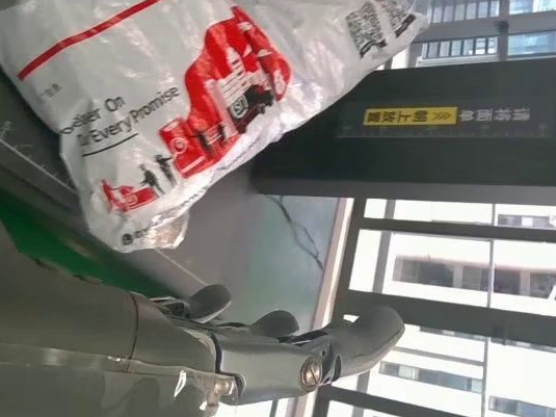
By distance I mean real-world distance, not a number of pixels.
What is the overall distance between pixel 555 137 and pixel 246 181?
271 mm

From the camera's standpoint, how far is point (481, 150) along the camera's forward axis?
1.202 ft

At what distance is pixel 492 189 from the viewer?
0.358 metres

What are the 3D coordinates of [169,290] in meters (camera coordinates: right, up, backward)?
(-0.086, -0.066, -0.358)

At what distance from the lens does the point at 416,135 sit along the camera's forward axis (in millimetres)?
394

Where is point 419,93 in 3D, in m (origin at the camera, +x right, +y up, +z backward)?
(0.131, 0.107, -0.412)

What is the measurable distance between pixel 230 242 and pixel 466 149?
0.226 metres

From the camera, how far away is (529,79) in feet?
1.244

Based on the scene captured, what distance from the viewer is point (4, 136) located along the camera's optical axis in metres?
0.229

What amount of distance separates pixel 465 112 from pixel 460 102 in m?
0.012

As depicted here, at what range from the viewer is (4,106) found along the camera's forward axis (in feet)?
0.749

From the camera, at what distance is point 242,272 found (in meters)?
0.459

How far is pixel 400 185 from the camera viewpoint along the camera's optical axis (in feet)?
1.269

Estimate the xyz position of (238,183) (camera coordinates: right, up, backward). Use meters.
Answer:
(-0.038, 0.024, -0.437)

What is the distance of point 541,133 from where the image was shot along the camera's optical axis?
354 millimetres
